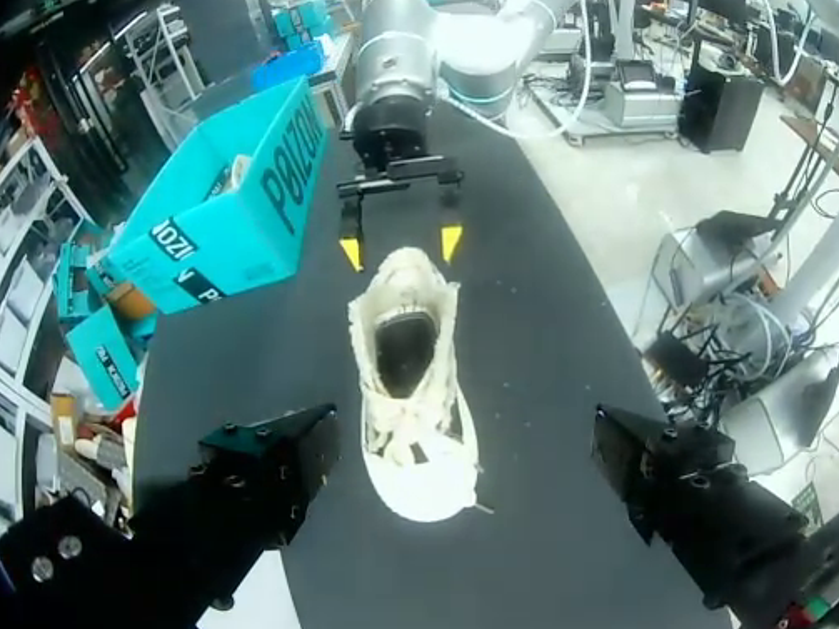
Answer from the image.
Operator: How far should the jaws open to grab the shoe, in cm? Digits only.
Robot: 7.2
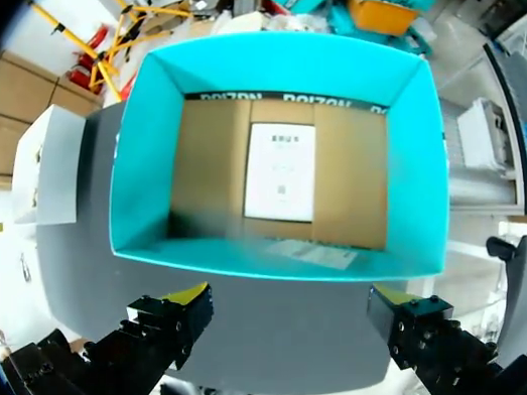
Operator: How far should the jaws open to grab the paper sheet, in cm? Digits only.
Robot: 11.1
